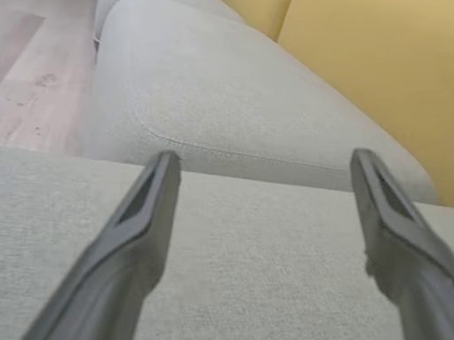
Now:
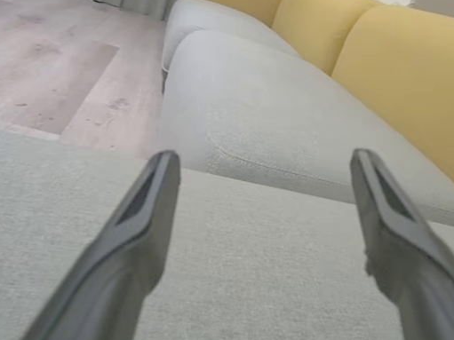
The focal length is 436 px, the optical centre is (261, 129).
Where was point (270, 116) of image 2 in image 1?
[209, 89]
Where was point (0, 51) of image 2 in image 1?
out of view
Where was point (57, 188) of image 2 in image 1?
out of view
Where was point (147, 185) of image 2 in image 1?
on the gripper
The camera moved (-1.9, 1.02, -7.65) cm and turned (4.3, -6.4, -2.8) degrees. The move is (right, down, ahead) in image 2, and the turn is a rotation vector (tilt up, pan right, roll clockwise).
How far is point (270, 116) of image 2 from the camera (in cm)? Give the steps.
In image 1: (209, 89)
Lens distortion: small
With the camera's turn undone = (209, 89) rotated by (-4.3, 6.4, 2.8) degrees = (259, 121)
Shift in x = 259 − 270 = -11 px
Pixels from centre = 259 − 261 = -2 px
Depth = (focal length × move right − pixels from centre × move ahead) ÷ shift = (436 × (-1.9) − (-2) × (-7.65)) ÷ (-11) = (-828.4 − 15.3) ÷ (-11) = -843.7 ÷ (-11) = 76.7 cm
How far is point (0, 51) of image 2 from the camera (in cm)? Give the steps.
In image 1: out of view, so can't triangulate
Estimated depth ≈ 164.7 cm
